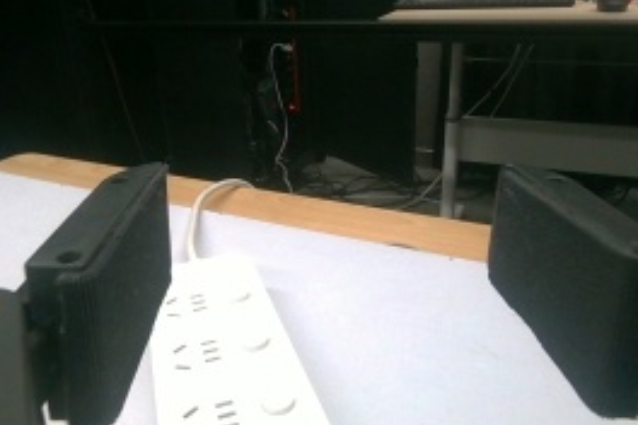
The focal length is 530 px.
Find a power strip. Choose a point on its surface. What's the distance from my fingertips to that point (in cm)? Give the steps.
Where the fingertips would meet: at (316, 204), depth ~ 11.2 cm
Power strip: at (238, 404), depth ~ 22.3 cm
Ahead = object depth - fingertip depth = 22.3 - 11.2 = 11.1 cm
Right of the fingertips ~ -2.5 cm
Down from the fingertips ~ 9.4 cm
Total distance = sqrt(ahead**2 + right**2 + down**2) = sqrt(11.1**2 + (-2.5)**2 + 9.4**2) = 14.8 cm
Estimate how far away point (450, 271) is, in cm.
36.6
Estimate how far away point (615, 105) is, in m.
1.743
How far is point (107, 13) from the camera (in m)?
1.552
